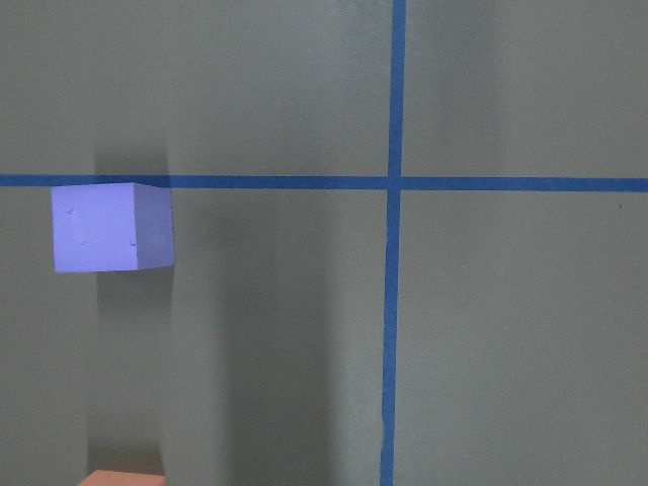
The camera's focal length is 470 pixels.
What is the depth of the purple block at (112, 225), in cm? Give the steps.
Physical size ≈ 5.8 cm
Endpoints: (111, 184), (114, 269)
Size in pixels = √((114 − 111)² + (269 − 184)²) = 85 px
Distance = focal length × physical size ÷ size in pixels = 470 × 5.8 ÷ 85 = 32.1 cm
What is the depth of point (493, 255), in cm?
35.2
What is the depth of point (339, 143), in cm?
36.3
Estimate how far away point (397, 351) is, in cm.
36.0
